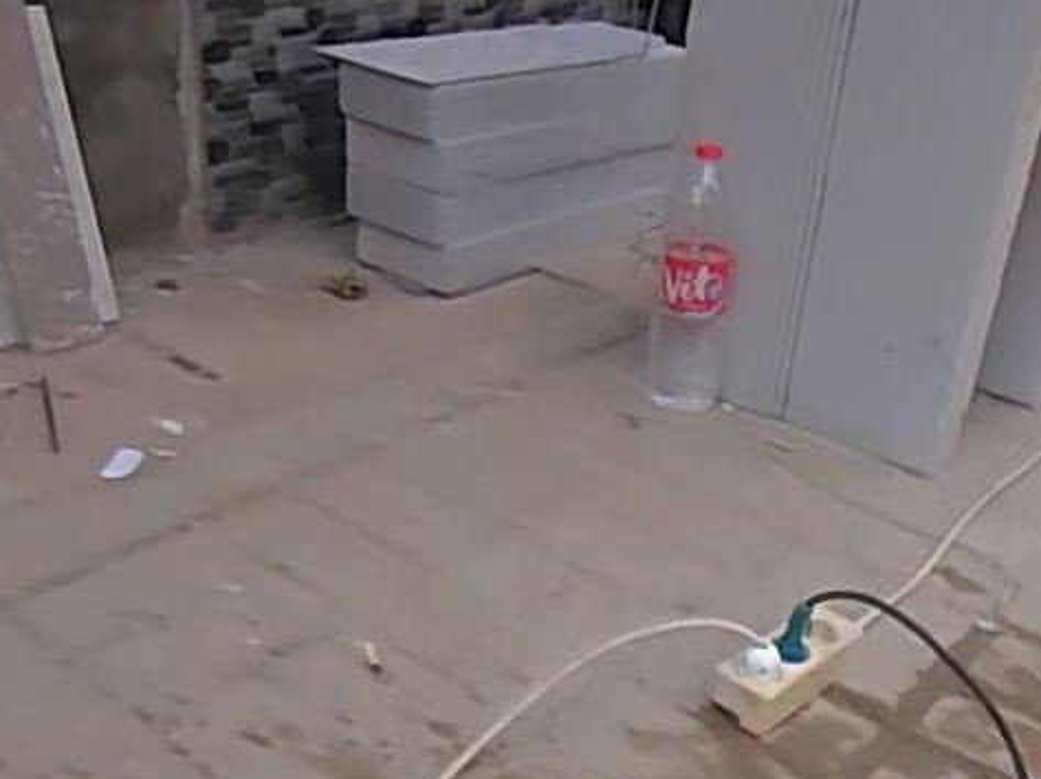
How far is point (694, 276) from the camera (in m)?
1.487
